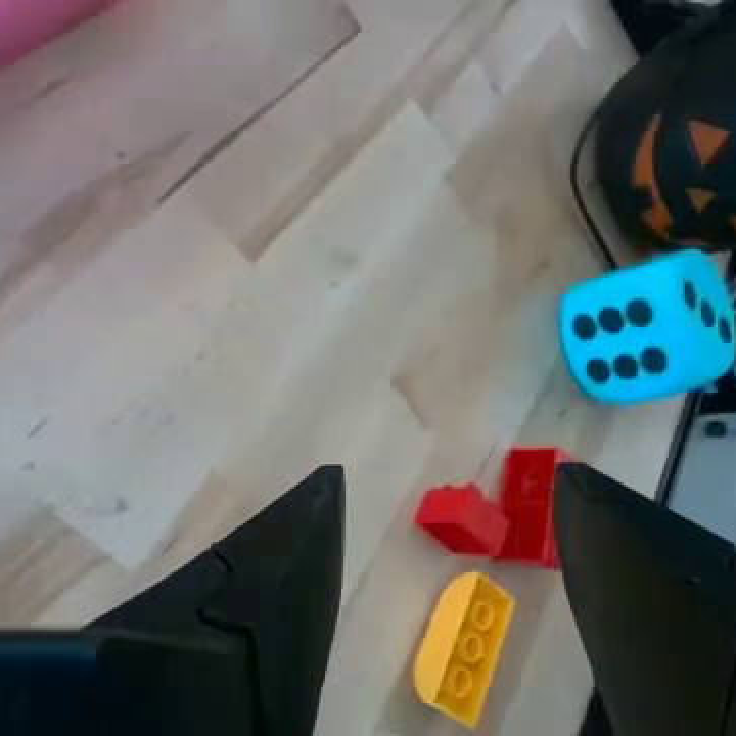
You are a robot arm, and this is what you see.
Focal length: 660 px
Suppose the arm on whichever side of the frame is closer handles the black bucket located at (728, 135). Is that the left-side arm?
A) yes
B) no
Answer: B) no
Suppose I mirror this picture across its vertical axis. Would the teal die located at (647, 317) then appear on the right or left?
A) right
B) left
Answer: B) left
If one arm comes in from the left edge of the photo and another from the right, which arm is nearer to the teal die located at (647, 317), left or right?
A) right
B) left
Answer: A) right
